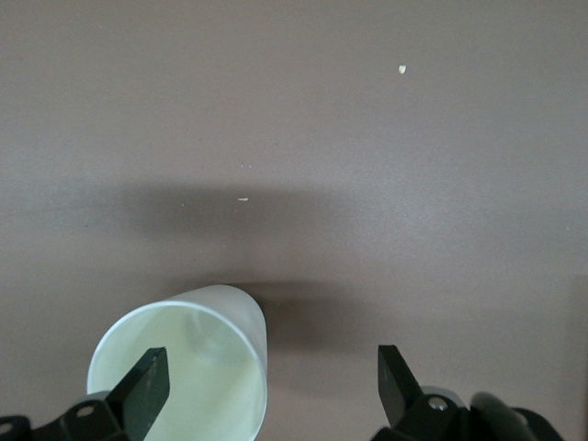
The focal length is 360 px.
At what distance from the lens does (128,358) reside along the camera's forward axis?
0.165 metres

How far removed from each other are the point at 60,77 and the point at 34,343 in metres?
0.173

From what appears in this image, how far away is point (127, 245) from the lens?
0.227m

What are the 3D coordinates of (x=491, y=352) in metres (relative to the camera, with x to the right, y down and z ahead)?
(0.121, 0.081, 0.218)

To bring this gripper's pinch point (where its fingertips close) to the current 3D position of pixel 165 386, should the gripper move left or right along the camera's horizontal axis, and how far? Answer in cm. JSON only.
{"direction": "left", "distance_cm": 4.3}

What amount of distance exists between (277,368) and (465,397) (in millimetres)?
118

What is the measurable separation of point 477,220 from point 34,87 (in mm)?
292

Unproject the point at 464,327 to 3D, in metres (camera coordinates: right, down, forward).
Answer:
(0.104, 0.065, 0.219)

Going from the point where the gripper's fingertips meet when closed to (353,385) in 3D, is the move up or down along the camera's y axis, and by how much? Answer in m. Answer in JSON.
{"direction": "down", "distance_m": 0.043}

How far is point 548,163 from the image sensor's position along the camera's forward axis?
214 millimetres

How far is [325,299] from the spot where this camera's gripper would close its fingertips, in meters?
0.066

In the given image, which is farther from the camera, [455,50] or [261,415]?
[455,50]

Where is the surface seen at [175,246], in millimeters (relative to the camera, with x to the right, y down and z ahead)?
(-76, 16, 225)

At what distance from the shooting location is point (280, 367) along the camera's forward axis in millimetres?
225

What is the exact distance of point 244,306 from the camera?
19.0 centimetres

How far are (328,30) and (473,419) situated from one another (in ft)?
0.695

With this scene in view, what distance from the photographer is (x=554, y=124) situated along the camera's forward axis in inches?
8.39

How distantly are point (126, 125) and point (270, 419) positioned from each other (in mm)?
209

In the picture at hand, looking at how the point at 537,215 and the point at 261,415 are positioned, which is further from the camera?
the point at 537,215

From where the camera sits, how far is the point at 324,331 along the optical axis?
0.223m

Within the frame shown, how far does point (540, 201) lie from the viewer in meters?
0.215

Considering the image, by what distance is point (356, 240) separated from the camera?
0.220m

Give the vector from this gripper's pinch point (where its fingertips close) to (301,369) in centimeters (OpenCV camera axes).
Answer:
(1.4, 3.4, 6.0)

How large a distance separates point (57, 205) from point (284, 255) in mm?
150

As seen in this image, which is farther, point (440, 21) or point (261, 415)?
point (440, 21)
